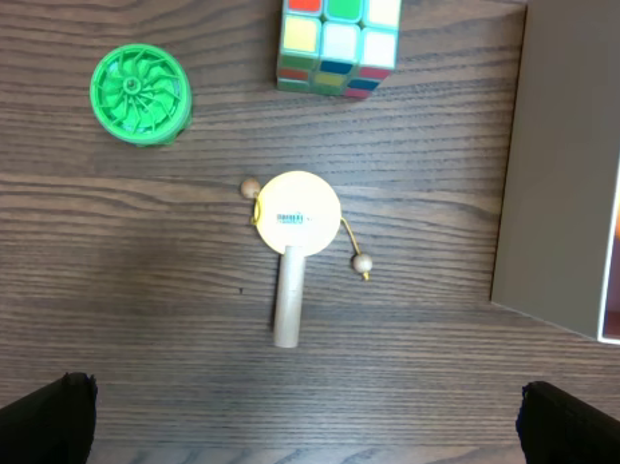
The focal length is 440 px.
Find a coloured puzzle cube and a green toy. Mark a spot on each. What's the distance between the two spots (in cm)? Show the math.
Coloured puzzle cube: at (339, 32), depth ≈ 20.4 cm
Green toy: at (139, 80), depth ≈ 22.5 cm
Difference in the image plane ≈ 10.4 cm
Depth difference = 22.5 − 20.4 = 2.1 cm
Straight-line distance = √(difference in the image plane² + depth difference²) = √(10.4² + 2.1²) = 10.6 cm
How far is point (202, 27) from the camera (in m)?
0.25
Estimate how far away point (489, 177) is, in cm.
27.5
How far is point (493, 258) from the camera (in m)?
0.28
